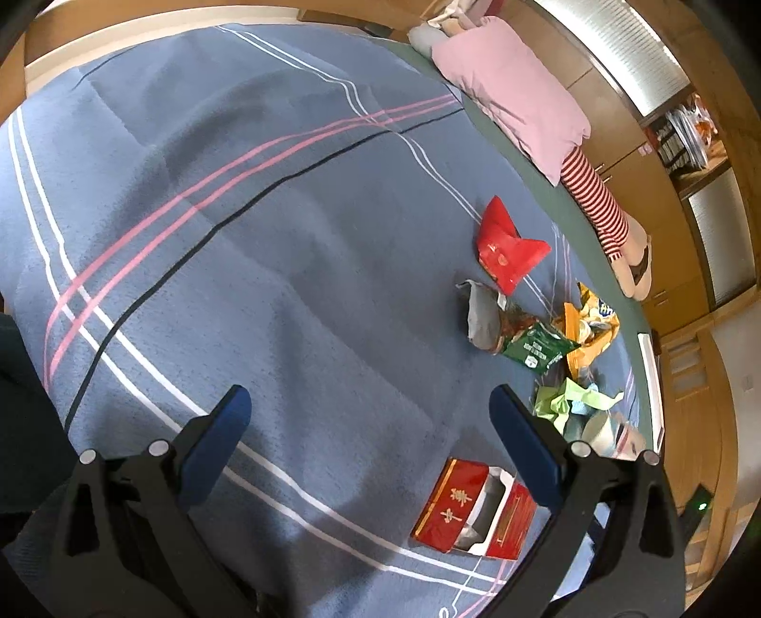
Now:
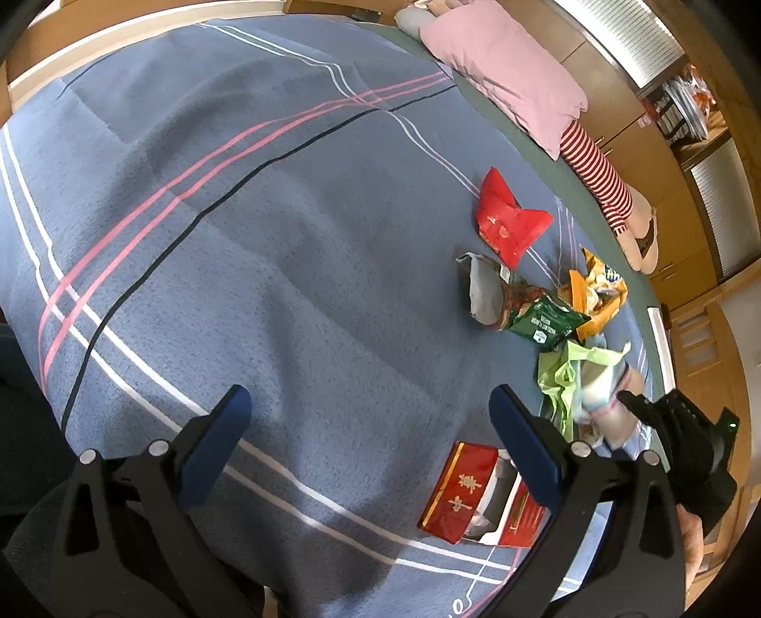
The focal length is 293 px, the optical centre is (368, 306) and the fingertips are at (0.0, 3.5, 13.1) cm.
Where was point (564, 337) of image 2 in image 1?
[555, 363]
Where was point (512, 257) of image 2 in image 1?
[509, 284]
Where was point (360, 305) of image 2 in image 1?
[365, 325]
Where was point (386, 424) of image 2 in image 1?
[385, 438]
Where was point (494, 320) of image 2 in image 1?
[490, 345]
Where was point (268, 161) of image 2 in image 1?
[283, 178]
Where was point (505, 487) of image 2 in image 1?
[493, 502]
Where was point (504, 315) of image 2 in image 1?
[500, 340]
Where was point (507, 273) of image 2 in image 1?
[503, 300]
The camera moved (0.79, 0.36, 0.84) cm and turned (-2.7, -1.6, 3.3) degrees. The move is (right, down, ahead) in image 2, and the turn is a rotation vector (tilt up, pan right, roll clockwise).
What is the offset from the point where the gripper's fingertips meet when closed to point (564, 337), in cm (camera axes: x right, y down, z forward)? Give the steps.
In image 1: (555, 363)
Lens distortion: too large to triangulate
Depth ≈ 22.5 cm
Right of the camera ≈ 18.2 cm
Down from the camera ≈ 2.9 cm
From the fingertips = (right, down, depth) - fingertips = (18.2, 2.9, 22.5) - (0.0, 3.5, 13.1) = (18.2, -0.6, 9.4) cm
Is that point where the fingertips would close? no
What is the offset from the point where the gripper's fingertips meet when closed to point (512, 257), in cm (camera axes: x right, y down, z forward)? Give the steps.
In image 1: (509, 284)
Lens distortion: too large to triangulate
Depth ≈ 24.5 cm
Right of the camera ≈ 13.4 cm
Down from the camera ≈ -4.5 cm
From the fingertips = (right, down, depth) - fingertips = (13.4, -4.5, 24.5) - (0.0, 3.5, 13.1) = (13.4, -8.0, 11.4) cm
Is that point where the fingertips would close? no
